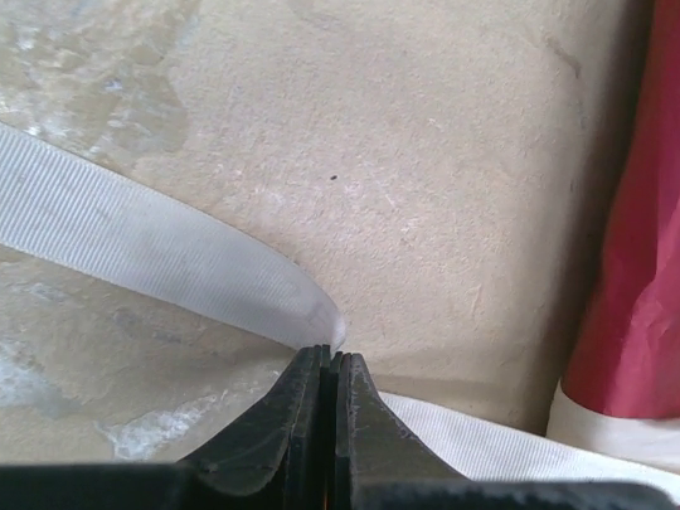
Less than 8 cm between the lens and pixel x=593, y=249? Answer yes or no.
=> no
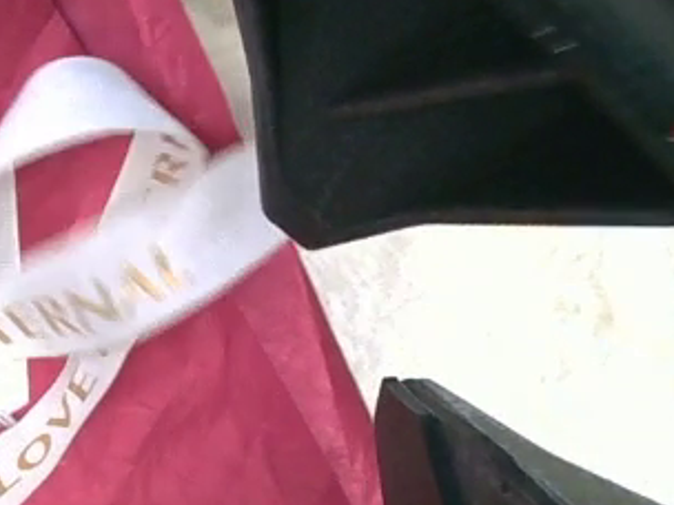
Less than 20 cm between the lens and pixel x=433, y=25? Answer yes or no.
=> yes
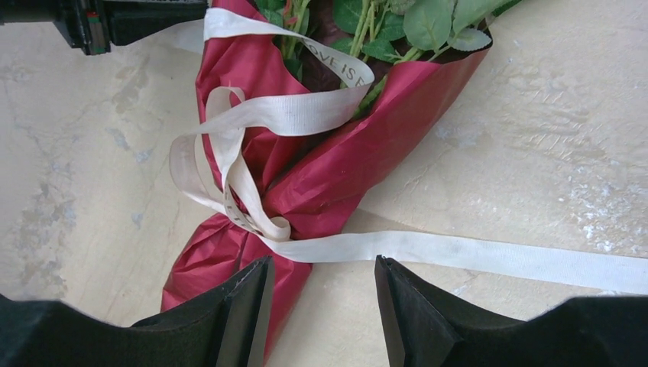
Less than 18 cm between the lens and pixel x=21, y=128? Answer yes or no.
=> no
